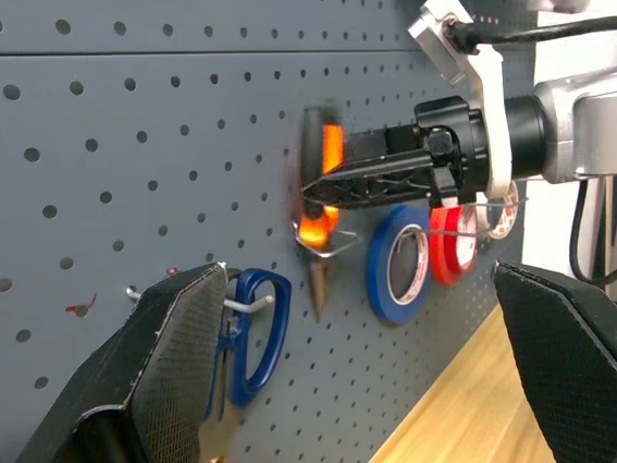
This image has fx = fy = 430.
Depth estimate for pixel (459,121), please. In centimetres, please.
25.2

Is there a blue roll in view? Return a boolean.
True

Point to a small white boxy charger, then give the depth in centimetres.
No small white boxy charger visible.

